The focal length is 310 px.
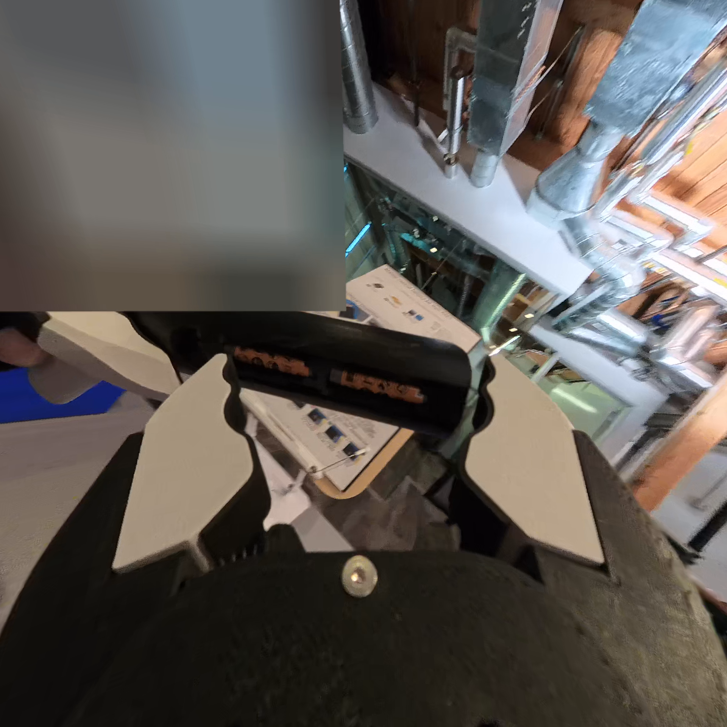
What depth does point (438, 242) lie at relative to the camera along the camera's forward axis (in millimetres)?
4407

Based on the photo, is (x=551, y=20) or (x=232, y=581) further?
(x=551, y=20)

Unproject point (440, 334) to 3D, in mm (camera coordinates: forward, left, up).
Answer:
(631, -160, 60)

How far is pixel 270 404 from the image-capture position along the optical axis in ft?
1.73

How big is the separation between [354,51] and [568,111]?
69.37 inches

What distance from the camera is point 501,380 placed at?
0.10 m

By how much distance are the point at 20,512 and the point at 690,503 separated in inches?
229.22

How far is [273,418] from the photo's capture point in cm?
51.8

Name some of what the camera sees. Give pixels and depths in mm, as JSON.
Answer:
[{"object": "remote", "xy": [393, 346], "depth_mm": 126}]

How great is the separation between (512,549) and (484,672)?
25 mm

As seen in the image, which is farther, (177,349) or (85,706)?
(177,349)

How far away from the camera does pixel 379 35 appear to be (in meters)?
2.95

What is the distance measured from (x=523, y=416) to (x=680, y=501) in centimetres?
565.6

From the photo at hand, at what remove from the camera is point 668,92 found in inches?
56.08

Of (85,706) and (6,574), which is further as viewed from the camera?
(6,574)

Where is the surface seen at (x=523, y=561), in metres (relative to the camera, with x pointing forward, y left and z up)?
(0.060, -0.031, -0.039)

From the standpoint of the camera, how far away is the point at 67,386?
0.14 meters

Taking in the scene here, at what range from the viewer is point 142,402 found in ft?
1.82
